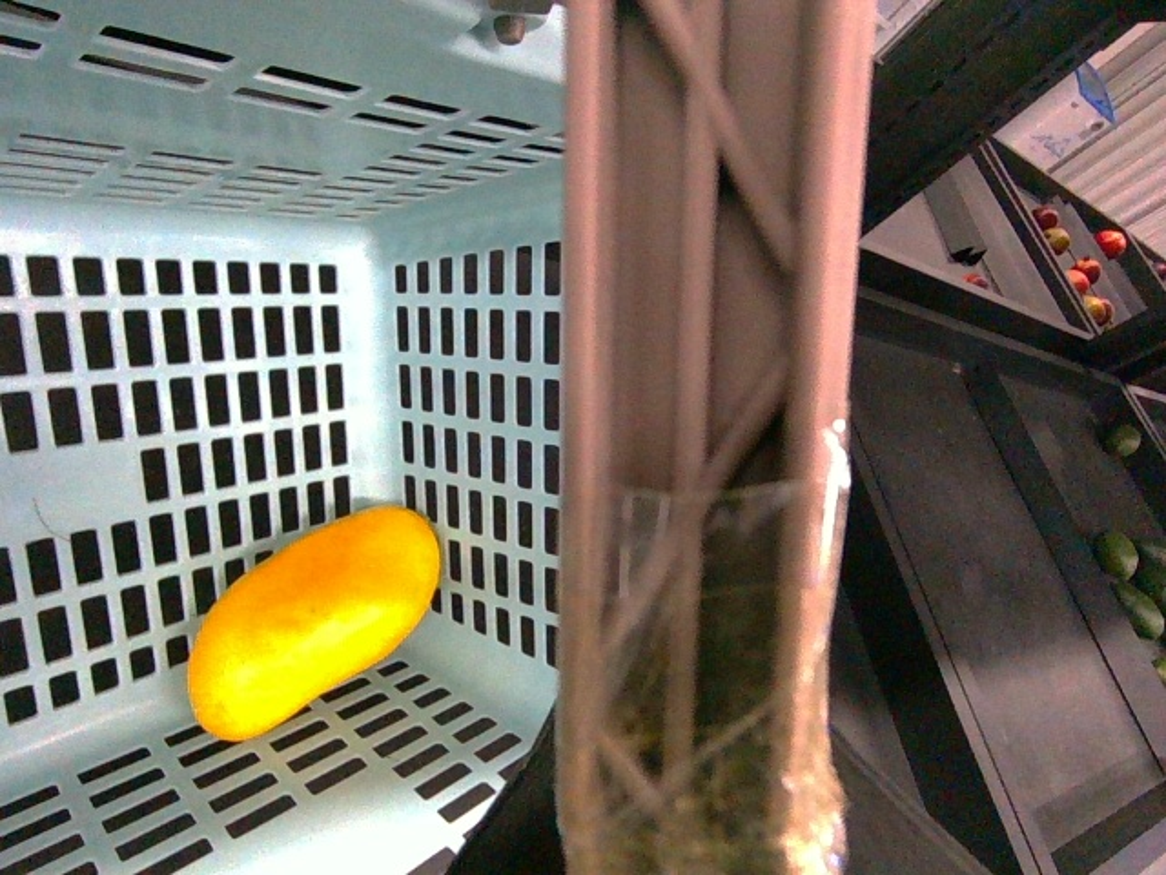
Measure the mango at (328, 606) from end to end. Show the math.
Actual span ≈ 11.4 cm
Endpoints: (190, 693), (438, 537)
Apparent span = √((438 − 190)² + (693 − 537)²) = 293 px
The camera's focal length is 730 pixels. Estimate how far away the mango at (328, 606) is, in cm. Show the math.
Depth = focal length × actual span / apparent span = 730 × 11.4 / 293 = 28.4 cm
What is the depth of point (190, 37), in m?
0.13
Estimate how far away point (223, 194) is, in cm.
25.3
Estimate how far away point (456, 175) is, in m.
0.25
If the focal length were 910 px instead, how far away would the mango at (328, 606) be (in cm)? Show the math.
Depth = focal length × actual span / apparent span = 910 × 11.4 / 293 = 35.4 cm
